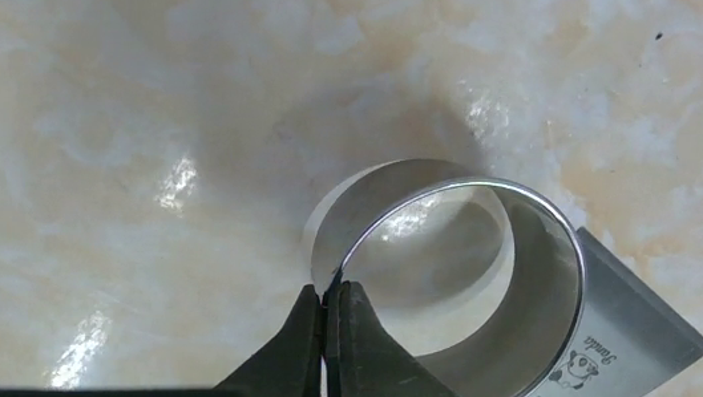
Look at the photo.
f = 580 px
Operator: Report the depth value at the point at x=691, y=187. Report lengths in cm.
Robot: Approx. 18.9 cm
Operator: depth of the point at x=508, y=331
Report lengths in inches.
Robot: Approx. 7.0 in
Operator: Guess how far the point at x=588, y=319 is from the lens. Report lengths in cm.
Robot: Approx. 20.5 cm
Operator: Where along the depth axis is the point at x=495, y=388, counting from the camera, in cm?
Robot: Approx. 16.5 cm
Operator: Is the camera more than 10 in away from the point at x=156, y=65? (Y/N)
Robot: N
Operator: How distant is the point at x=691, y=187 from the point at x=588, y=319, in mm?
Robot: Approx. 56 mm
